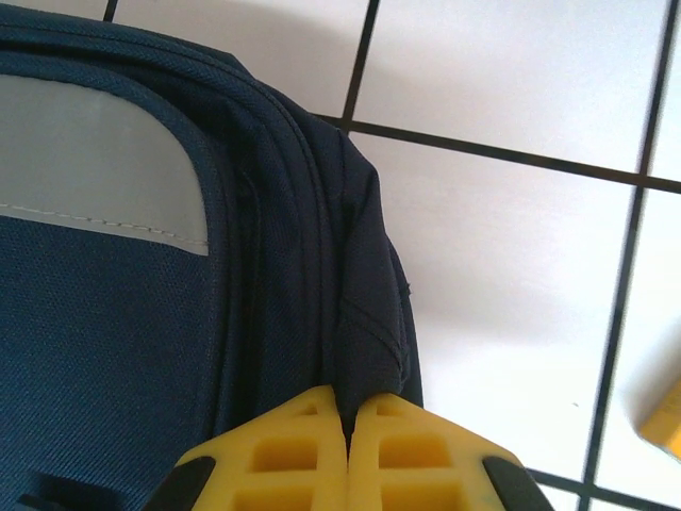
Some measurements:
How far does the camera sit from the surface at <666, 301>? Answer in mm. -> Close to 131 mm.
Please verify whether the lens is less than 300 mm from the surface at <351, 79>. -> yes
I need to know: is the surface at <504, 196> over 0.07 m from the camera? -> yes
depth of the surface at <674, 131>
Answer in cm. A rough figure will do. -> Approximately 14 cm.
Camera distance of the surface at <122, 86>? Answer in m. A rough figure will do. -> About 0.10 m from the camera.
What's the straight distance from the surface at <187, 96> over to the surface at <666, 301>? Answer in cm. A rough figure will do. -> 16 cm or so.
